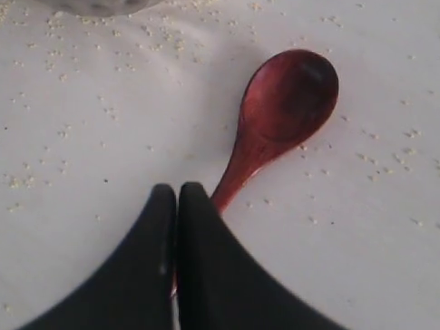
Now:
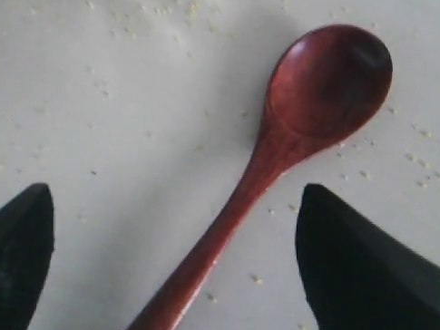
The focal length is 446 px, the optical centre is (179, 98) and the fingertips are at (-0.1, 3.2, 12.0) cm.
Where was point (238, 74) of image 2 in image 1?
[217, 95]
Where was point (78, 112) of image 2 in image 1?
[92, 133]
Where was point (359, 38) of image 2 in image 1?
[311, 60]
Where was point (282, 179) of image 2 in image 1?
[256, 177]
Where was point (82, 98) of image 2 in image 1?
[94, 121]
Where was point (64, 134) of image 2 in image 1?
[82, 151]
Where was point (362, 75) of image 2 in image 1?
[314, 91]
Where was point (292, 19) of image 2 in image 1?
[261, 48]
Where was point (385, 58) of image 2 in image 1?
[332, 76]
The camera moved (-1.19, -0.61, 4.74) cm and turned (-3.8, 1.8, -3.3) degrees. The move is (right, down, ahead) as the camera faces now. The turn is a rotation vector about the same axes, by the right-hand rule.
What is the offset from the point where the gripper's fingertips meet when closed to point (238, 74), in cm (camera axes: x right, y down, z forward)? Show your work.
Same point in image 1: (217, 95)
Lens distortion: small
With the camera's turn undone = (217, 95) rotated by (3.8, -1.8, 3.3) degrees = (204, 67)
Disparity in x = 204 − 238 = -34 px
Pixels from centre = 204 − 179 = 25 px
Depth = (focal length × move right − pixels from centre × move ahead) ÷ disparity = (446 × (-1.19) − 25 × 4.74) ÷ (-34) = (-530.74 − 118.5) ÷ (-34) = -649.24 ÷ (-34) = 19.1 cm
Right of the camera = (x − centre x) × depth ÷ focal length = (238 − 179) × 19.1 ÷ 446 = 2.5 cm
Down from the camera = (y − centre y) × depth ÷ focal length = (74 − 98) × 19.1 ÷ 446 = -1.0 cm
Offset = (right, down, depth) − fingertips = (2.5, -1.0, 19.1) − (-0.1, 3.2, 12.0) = (2.6, -4.2, 7.1) cm
Would the fingertips close on that exact spot? no
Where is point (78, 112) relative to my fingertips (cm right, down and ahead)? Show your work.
Same point in image 1: (92, 133)
Lens distortion: small
With the camera's turn undone = (92, 133) rotated by (3.8, -1.8, 3.3) degrees = (77, 98)
Disparity in y = 98 − 112 = -14 px
Pixels from centre = 98 − 98 = 0 px
Depth = (focal length × move down − pixels from centre × move ahead) ÷ disparity = (446 × (-0.61) − 0 × 4.74) ÷ (-14) = (-272.06 − 0) ÷ (-14) = -272.06 ÷ (-14) = 19.4 cm
Right of the camera = (x − centre x) × depth ÷ focal length = (78 − 179) × 19.4 ÷ 446 = -4.4 cm
Down from the camera = (y − centre y) × depth ÷ focal length = (112 − 98) × 19.4 ÷ 446 = 0.6 cm
Offset = (right, down, depth) − fingertips = (-4.4, 0.6, 19.4) − (-0.1, 3.2, 12.0) = (-4.3, -2.6, 7.4) cm
Would the fingertips close on that exact spot? no
